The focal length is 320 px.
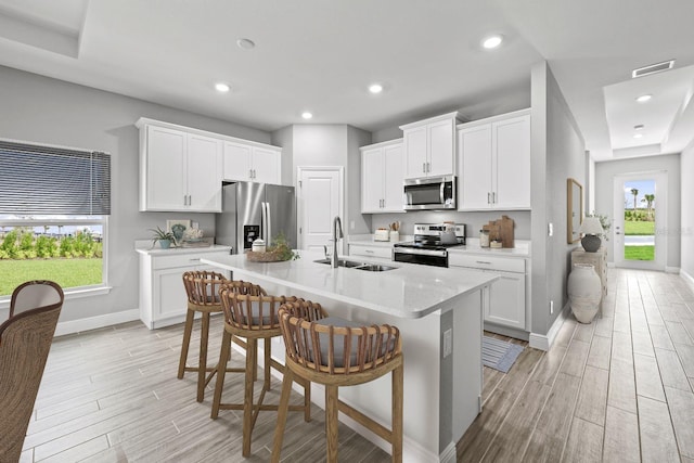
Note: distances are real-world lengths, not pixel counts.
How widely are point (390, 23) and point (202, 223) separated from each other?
3.50 m

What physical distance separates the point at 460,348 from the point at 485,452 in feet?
1.83

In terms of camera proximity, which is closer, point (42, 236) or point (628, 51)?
point (628, 51)

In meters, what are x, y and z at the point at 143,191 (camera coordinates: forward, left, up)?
(3.79, 2.43, 0.48)

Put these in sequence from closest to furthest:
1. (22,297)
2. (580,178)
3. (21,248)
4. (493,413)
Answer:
(22,297) < (493,413) < (21,248) < (580,178)

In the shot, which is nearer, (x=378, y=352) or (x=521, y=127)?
(x=378, y=352)

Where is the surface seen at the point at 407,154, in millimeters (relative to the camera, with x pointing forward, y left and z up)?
(4469, -850, 1087)

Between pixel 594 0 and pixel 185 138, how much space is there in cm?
419

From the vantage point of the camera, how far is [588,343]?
10.4 ft

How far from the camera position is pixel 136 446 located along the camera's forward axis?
5.78 feet

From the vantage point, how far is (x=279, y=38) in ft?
8.74

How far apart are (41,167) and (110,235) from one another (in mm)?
925

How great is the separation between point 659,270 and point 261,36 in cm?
918

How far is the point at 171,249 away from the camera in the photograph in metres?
3.73

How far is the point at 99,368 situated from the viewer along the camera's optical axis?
2666mm

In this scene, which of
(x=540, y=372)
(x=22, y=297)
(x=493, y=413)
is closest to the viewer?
(x=22, y=297)

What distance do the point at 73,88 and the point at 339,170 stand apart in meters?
3.33

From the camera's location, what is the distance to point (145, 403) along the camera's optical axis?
2.16 metres

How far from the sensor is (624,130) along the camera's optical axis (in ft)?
17.1

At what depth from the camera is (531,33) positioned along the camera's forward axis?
2.52 metres

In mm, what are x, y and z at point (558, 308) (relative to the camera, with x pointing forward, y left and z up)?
(3625, -2428, -882)

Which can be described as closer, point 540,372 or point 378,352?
point 378,352

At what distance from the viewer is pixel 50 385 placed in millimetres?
2393
